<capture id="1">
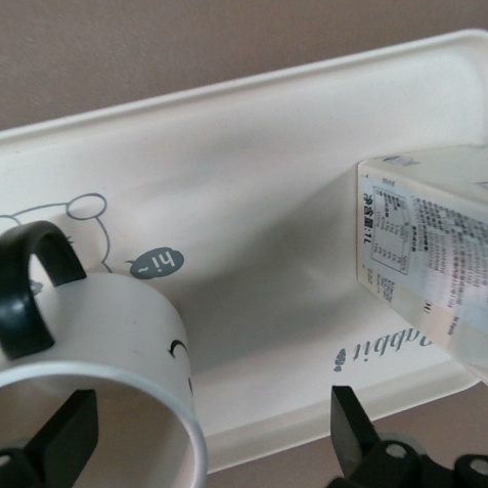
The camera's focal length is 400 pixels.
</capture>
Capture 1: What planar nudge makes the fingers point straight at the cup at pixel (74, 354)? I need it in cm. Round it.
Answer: left: 4 cm, then up: 3 cm
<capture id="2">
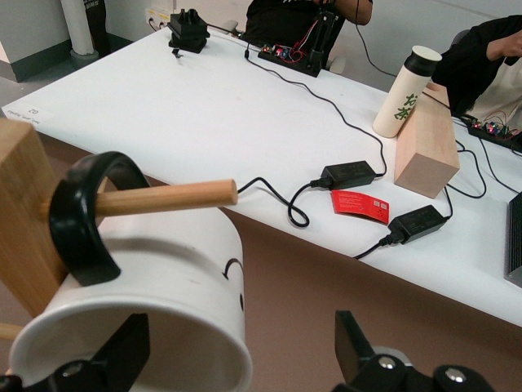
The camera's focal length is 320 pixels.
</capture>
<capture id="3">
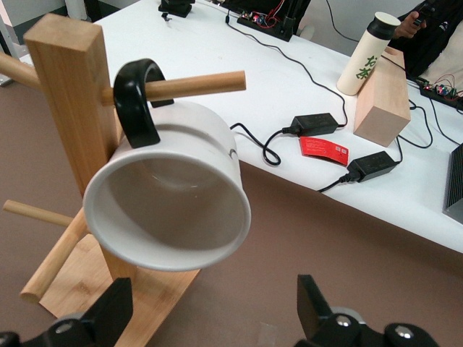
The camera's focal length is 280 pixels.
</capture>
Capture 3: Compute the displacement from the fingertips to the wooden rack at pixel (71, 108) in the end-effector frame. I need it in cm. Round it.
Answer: left: 7 cm, then up: 10 cm, then back: 1 cm
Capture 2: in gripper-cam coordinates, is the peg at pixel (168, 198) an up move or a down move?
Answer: up
